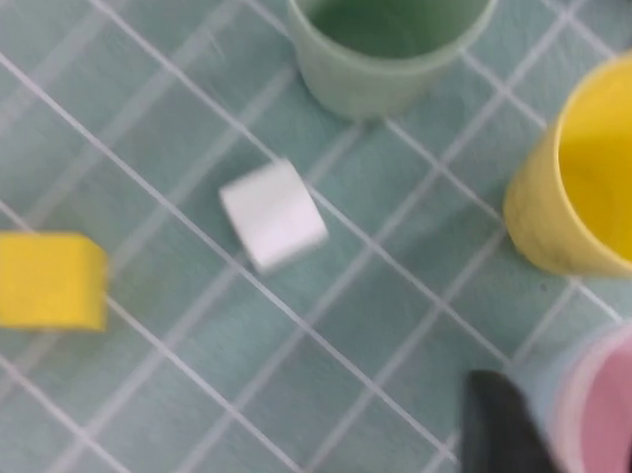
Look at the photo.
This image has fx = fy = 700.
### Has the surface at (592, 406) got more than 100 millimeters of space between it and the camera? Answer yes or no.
yes

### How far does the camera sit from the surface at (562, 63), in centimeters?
35.7 centimeters

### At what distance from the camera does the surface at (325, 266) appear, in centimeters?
32.8 centimeters

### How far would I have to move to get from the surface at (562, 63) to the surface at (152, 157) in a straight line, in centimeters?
20.9 centimeters

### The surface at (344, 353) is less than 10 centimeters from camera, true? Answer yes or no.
no

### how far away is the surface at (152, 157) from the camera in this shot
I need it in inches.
13.2 inches

